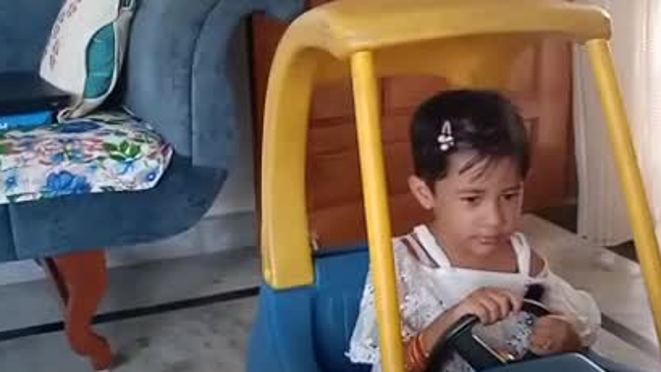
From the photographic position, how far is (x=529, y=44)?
4.51 feet

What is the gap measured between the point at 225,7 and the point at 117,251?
3.32 feet

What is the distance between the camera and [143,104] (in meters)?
2.01

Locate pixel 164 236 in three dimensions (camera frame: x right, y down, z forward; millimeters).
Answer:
(-340, 104, 1921)

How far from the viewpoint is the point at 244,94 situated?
2.55 meters

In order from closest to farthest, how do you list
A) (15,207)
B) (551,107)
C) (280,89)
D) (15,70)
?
(280,89), (15,207), (15,70), (551,107)

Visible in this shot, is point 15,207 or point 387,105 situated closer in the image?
point 15,207

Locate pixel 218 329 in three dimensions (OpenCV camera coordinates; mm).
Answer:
(-261, 336, 2197)

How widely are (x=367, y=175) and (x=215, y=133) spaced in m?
0.85

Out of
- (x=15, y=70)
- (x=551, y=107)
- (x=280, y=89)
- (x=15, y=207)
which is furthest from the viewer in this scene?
(x=551, y=107)

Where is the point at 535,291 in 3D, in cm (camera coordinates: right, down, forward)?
(30, 15, 135)

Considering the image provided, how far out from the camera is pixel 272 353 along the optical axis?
1.40 metres

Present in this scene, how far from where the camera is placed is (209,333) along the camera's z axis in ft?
7.13

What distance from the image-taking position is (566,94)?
2827 mm

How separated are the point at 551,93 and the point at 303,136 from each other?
160cm

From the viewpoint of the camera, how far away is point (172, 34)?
1852 mm

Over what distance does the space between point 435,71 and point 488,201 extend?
0.25 meters

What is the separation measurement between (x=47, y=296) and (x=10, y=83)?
1.96ft

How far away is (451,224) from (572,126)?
1656mm

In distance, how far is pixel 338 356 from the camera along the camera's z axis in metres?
1.47

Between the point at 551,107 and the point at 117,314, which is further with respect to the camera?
the point at 551,107

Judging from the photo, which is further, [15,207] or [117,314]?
[117,314]

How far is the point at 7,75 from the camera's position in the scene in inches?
87.9
